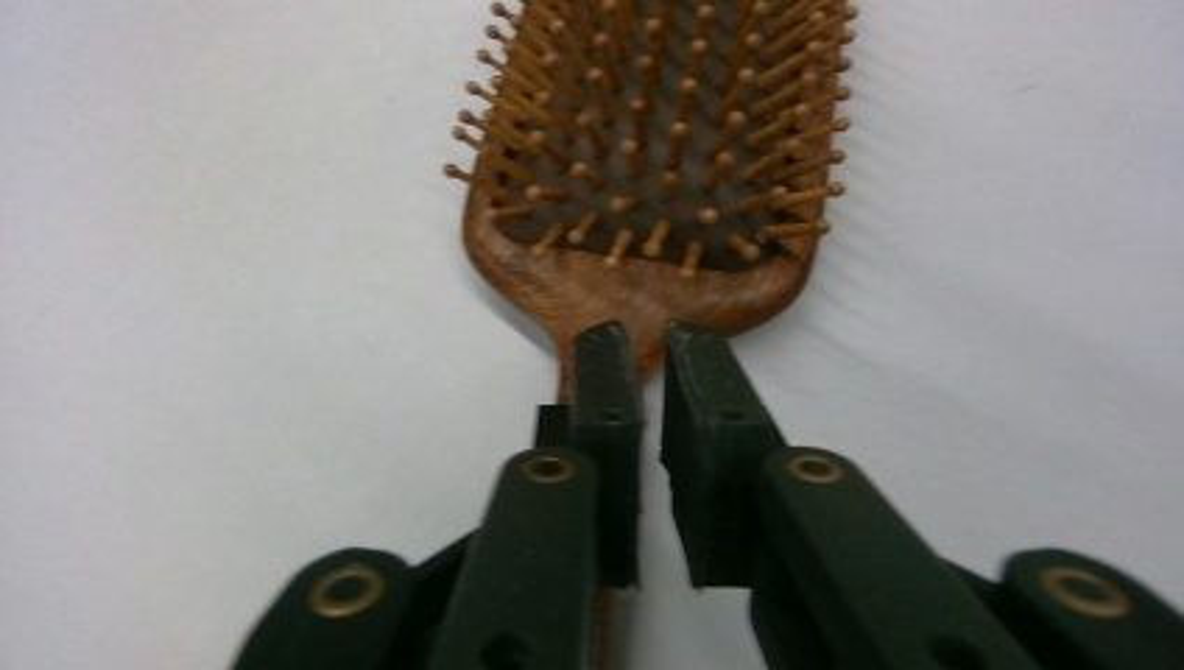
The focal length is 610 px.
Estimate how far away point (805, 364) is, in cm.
13.8
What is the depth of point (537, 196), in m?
0.133
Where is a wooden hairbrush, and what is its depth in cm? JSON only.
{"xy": [652, 188], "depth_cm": 13.2}
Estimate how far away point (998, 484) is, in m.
0.125
